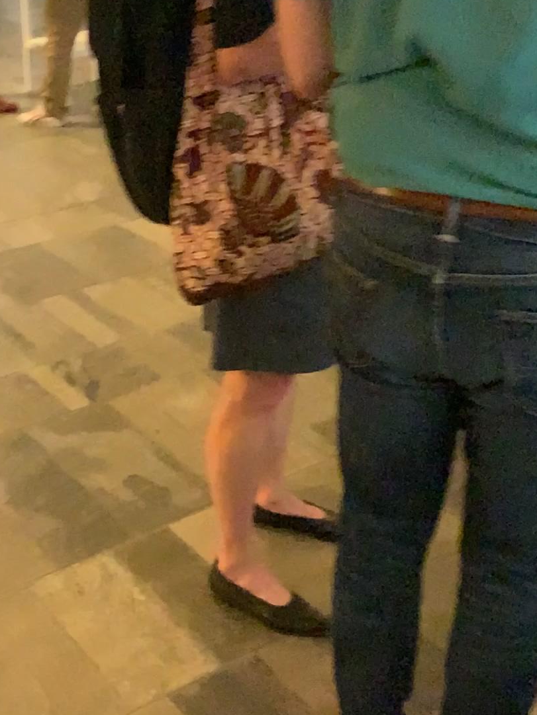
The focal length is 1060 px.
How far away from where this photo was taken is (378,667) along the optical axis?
1.54 m

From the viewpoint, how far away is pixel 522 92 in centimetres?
110

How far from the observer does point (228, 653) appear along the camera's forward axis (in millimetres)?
1982

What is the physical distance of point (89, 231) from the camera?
12.8ft

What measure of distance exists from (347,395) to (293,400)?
739 mm

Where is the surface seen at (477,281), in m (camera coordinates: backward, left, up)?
(-1.19, -0.23, 0.08)

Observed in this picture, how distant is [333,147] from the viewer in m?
1.27

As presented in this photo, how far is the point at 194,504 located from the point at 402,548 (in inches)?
39.8

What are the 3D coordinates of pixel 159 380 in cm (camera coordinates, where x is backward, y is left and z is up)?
(-291, 30, -6)

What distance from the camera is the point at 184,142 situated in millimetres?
1606

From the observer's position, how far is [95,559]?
87.6 inches

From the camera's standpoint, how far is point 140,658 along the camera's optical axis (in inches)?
77.3

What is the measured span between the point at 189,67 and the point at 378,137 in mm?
457

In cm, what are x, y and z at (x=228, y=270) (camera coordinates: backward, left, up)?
(-163, 6, 13)

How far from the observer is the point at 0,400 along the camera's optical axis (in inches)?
110
